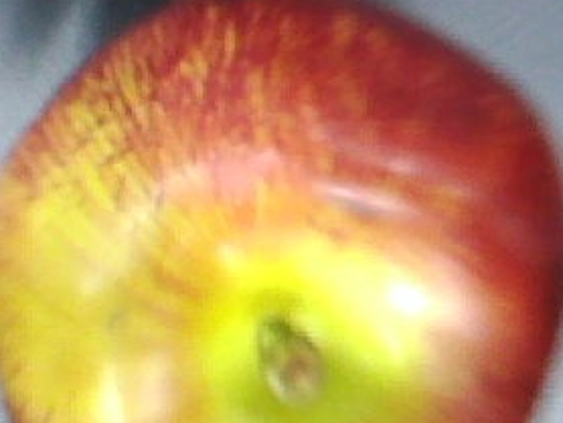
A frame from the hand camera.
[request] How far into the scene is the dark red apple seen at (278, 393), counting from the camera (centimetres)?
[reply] Close to 11.1 cm.
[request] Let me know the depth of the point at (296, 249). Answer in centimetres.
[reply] Maybe 10.8 cm.
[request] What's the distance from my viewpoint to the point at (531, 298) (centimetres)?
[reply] Close to 11.2 cm.
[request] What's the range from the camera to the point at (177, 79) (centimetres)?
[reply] The depth is 11.2 cm.
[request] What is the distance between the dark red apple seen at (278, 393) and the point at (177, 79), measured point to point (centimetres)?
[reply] I'd say 3.6 cm.
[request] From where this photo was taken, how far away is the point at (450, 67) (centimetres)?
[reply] Depth: 12.0 cm.
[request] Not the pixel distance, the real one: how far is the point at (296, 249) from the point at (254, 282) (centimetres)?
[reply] 0.6 cm
